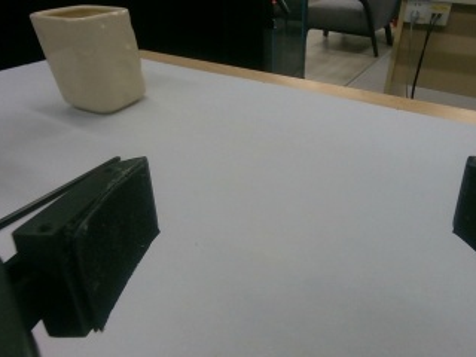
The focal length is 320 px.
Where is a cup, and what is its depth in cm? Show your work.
Position in the image: (87, 37)
Endpoints: (51, 68), (136, 45)
Apparent size = sqrt((136 - 51)^2 + (68 - 45)^2) = 88 px
Real size: about 9.9 cm
Depth = focal length * real size / apparent size = 320 * 9.9 / 88 = 36.0 cm
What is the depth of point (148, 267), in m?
0.211
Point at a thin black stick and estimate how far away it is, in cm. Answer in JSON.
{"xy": [12, 217], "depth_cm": 24.3}
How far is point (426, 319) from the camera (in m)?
0.181
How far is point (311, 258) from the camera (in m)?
0.218
